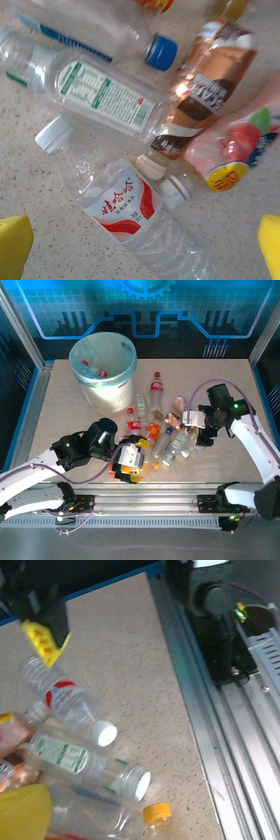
(1) How far sideways, vertically and forward or back is the yellow cap near (157,814) from the tool tip?
(A) 0.021 metres to the right; 0.156 metres up; 0.125 metres forward
(B) 0.021 metres to the right; 0.156 metres down; 0.125 metres forward
(C) 0.021 metres to the left; 0.156 metres down; 0.125 metres forward
(D) 0.021 metres to the left; 0.156 metres up; 0.125 metres forward
Solution: C
(2) my fingertips and the aluminium rail near (261,746): how far apart?
(A) 0.181 metres
(B) 0.263 metres
Solution: B
